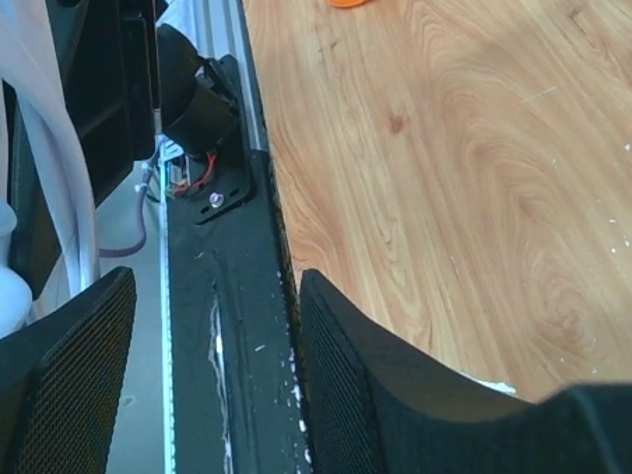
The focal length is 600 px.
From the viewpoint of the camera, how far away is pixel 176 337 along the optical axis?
20.13 inches

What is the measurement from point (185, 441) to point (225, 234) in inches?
6.92

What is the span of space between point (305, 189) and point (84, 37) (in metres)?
0.34

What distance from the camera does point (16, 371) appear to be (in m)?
0.08

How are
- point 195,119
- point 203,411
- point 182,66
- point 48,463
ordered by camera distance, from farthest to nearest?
point 195,119, point 182,66, point 203,411, point 48,463

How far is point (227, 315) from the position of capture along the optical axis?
49.2 cm

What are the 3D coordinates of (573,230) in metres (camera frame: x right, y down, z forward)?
(0.148, -0.005, 0.371)

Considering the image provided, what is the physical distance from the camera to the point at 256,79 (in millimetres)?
609

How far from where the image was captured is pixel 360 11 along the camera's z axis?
0.56 metres

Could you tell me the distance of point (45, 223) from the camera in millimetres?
136

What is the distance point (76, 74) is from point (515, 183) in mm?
307

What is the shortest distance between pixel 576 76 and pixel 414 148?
0.12m

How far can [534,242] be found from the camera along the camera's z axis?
0.38m

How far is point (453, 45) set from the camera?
1.577 feet

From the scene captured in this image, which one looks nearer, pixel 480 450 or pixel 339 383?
pixel 480 450

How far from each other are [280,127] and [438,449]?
0.52m

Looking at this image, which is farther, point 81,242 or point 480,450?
point 81,242

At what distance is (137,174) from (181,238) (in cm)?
13.7

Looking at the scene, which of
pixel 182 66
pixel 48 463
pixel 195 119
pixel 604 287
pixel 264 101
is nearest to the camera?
pixel 48 463

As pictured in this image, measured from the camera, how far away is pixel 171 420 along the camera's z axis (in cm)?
47.8

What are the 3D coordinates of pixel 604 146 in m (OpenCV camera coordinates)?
(0.172, -0.056, 0.383)

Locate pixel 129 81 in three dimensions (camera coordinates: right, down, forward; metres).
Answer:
(-0.061, -0.051, 0.188)

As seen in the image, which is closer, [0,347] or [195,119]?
[0,347]
